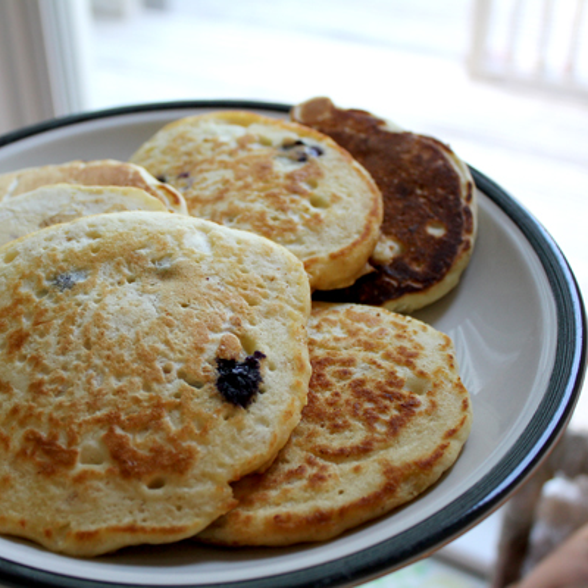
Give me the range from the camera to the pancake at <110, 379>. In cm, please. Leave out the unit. 33.2
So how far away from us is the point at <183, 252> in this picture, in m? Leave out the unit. 0.360
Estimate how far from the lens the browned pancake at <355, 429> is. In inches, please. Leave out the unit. 13.5
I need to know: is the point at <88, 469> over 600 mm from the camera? no
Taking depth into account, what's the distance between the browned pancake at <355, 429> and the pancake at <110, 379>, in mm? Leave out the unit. 75
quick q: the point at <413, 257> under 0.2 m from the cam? no
